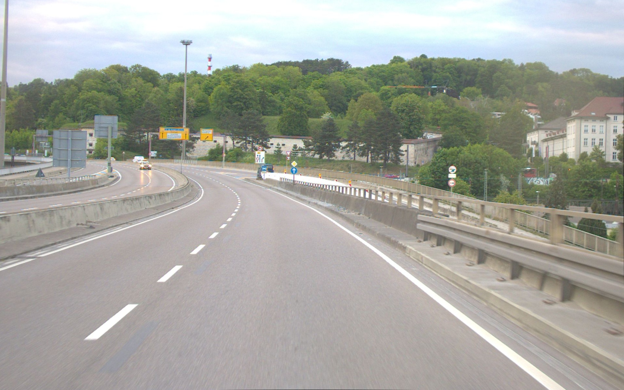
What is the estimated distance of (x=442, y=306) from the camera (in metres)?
13.5

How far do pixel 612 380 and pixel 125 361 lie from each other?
3924 millimetres

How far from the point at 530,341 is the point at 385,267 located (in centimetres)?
866

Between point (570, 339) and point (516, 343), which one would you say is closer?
point (570, 339)

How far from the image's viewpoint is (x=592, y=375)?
28.8ft

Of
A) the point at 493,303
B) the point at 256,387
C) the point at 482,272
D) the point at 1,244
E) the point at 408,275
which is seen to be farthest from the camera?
the point at 1,244

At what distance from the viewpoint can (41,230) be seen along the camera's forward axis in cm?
2587

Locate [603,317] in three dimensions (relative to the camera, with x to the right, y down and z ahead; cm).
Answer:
(289, 124, 1100)

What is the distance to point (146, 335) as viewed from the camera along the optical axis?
1084 cm

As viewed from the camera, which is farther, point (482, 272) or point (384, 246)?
point (384, 246)

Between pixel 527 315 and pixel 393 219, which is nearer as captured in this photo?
pixel 527 315

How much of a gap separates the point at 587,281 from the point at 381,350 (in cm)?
231

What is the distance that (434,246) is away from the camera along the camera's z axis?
22.1m

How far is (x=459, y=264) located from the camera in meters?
17.7

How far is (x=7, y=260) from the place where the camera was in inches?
788

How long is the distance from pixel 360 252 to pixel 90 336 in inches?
490

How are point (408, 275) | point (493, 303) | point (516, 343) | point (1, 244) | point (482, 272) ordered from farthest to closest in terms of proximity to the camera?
1. point (1, 244)
2. point (408, 275)
3. point (482, 272)
4. point (493, 303)
5. point (516, 343)

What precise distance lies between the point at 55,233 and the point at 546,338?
62.1ft

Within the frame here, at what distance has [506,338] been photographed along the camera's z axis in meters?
10.8

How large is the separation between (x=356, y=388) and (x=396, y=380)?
40 centimetres

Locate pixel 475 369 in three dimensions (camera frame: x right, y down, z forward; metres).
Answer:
(1.33, 1.43, 8.95)

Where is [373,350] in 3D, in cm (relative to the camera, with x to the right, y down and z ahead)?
(57, 142, 1000)

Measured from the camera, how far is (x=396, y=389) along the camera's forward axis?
806 cm
